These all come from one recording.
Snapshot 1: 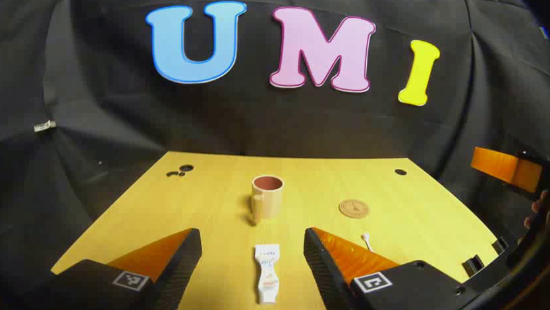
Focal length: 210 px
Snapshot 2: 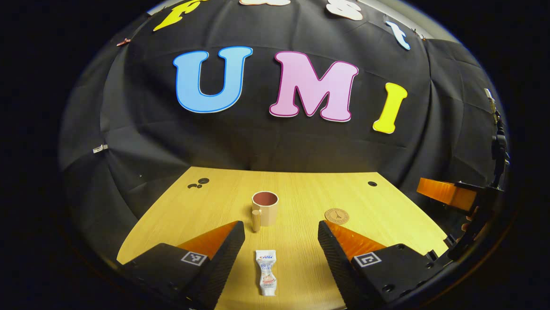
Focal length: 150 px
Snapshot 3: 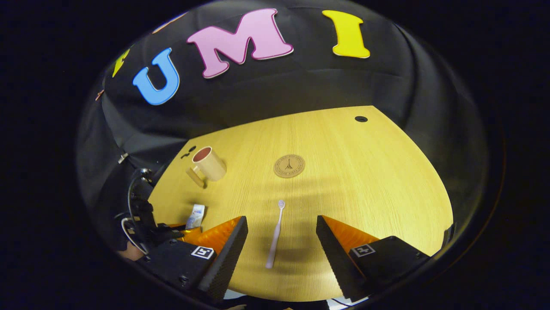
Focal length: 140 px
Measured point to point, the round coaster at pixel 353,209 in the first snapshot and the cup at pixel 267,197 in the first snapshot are 26.3 centimeters apart.
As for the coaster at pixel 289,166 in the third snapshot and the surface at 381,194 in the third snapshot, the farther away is the coaster at pixel 289,166 in the third snapshot.
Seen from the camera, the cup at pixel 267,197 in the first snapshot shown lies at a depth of 49.3 centimeters.
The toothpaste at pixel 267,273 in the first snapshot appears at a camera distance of 34.5 centimeters.
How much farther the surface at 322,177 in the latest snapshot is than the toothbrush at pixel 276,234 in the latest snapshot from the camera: 8.6 centimeters.
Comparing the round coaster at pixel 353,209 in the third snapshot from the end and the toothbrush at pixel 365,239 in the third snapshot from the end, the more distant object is the round coaster.
